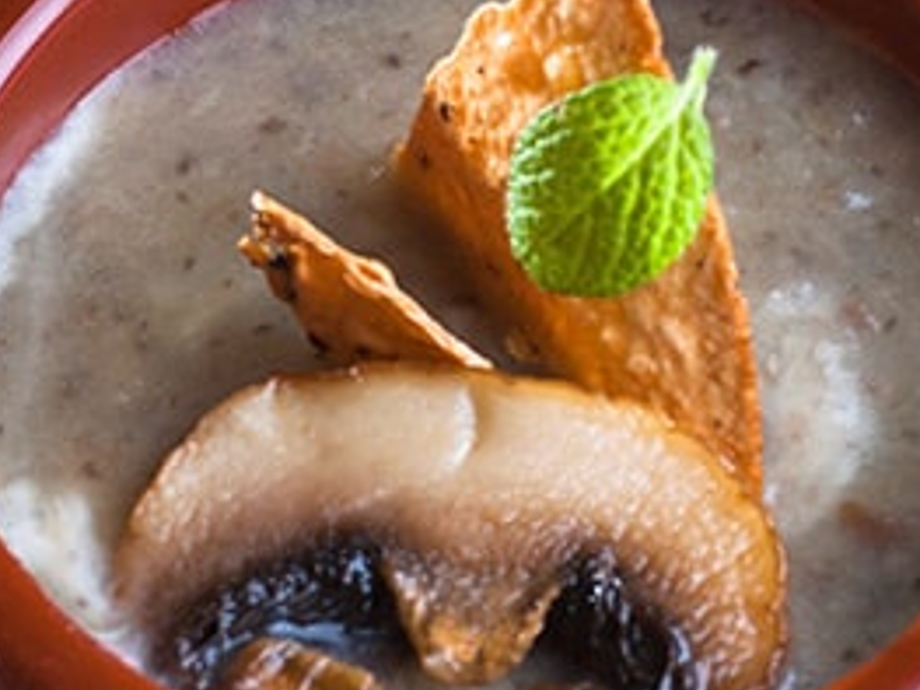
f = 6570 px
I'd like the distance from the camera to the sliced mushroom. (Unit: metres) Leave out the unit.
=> 0.445
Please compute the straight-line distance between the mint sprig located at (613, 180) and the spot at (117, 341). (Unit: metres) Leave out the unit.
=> 0.043
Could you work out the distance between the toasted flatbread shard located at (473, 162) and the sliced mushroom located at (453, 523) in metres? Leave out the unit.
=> 0.028
